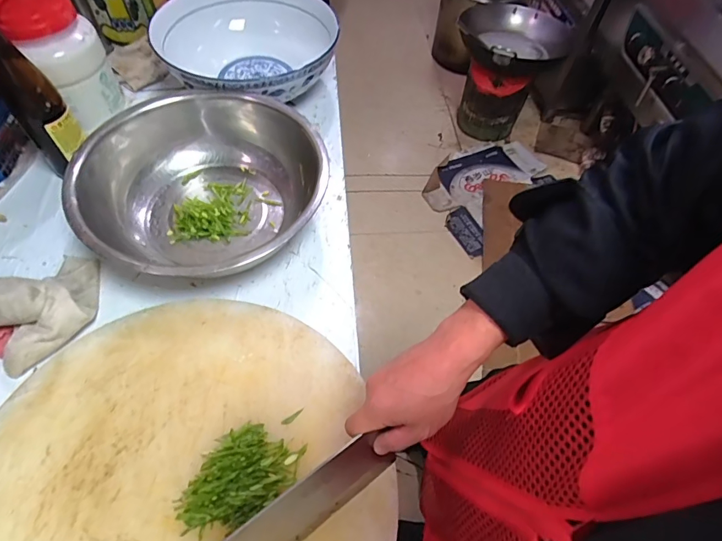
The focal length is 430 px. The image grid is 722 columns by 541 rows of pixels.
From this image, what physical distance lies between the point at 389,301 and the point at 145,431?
3.955 ft

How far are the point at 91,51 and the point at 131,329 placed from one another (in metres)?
0.520

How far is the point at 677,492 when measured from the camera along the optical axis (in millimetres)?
211

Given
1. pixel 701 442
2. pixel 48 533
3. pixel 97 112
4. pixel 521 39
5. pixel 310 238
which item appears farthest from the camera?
pixel 521 39

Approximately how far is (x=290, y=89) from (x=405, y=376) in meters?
0.620

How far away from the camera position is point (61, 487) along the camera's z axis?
454 millimetres

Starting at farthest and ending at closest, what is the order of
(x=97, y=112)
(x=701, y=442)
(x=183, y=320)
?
(x=97, y=112)
(x=183, y=320)
(x=701, y=442)

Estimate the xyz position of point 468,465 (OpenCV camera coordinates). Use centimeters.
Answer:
(10.5, 19.0, 41.7)

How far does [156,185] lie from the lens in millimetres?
744

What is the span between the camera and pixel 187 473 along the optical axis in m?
0.467

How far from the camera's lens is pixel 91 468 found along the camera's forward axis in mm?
467

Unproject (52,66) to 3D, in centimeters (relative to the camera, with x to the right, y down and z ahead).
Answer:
(-51.4, -34.1, 71.3)

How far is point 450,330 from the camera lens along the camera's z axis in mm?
388

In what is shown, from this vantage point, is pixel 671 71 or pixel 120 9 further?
pixel 671 71

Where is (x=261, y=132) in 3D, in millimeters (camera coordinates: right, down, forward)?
(-168, -233, 724)

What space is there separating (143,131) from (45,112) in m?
0.139

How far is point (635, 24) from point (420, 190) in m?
0.994

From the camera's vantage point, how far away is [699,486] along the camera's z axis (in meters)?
0.202

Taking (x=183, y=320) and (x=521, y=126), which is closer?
(x=183, y=320)

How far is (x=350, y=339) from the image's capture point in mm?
615

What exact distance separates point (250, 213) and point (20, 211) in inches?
15.18

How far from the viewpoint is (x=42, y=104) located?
2.153ft

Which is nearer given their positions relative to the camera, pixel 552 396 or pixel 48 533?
pixel 552 396
